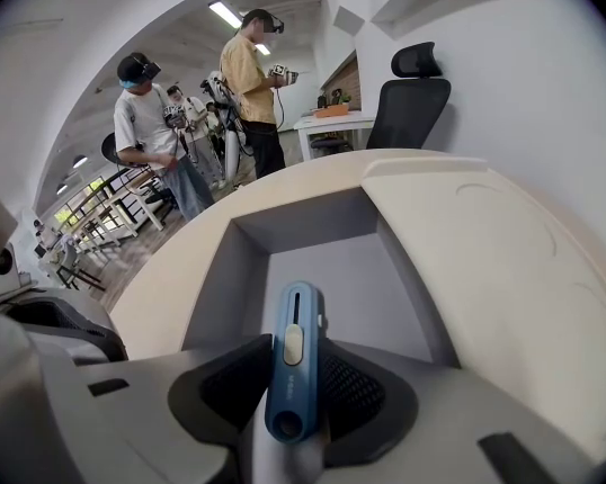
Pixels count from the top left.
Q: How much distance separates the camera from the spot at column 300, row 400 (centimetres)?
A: 7 cm
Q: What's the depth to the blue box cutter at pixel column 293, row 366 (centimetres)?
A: 9 cm
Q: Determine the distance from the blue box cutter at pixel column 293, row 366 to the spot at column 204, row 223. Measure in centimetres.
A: 29 cm
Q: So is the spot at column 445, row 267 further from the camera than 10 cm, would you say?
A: No
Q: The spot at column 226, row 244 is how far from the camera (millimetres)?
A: 130 mm
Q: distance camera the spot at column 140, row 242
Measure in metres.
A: 1.84 m
